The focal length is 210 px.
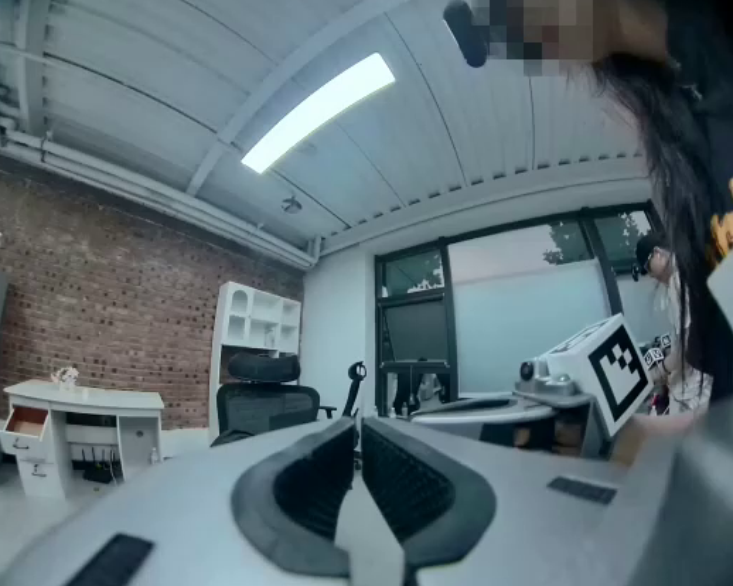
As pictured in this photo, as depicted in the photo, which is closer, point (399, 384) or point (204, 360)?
point (204, 360)

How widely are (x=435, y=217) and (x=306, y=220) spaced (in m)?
1.53

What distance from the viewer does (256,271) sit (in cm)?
250.7

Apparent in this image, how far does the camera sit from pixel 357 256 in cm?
272.4

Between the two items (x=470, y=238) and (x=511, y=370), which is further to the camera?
(x=470, y=238)

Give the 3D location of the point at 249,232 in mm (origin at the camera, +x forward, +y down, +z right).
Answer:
(2135, -683, -1267)

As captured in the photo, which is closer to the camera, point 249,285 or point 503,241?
point 503,241

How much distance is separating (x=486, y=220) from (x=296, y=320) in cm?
247.2

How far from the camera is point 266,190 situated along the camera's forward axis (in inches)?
79.92

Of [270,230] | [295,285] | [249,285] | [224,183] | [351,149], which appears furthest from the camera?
[295,285]

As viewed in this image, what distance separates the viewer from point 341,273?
2.78 metres

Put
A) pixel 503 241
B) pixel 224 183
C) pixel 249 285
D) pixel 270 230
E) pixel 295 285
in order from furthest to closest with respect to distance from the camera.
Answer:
pixel 295 285
pixel 270 230
pixel 249 285
pixel 503 241
pixel 224 183

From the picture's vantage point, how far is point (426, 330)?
7.627 feet

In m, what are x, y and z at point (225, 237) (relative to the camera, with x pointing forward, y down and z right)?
(2.204, -0.690, -1.637)

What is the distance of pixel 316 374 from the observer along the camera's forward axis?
2.54m

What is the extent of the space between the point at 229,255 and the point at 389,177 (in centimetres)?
195.2

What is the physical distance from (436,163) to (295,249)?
183.6cm

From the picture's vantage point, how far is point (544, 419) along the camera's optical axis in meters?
0.11

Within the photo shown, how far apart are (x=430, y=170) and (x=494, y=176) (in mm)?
658

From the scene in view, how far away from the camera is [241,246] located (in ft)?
7.77

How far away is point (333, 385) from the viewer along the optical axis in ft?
7.78

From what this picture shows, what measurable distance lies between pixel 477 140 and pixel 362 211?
1400mm

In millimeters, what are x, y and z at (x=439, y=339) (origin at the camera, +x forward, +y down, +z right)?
(2227, 491, 796)
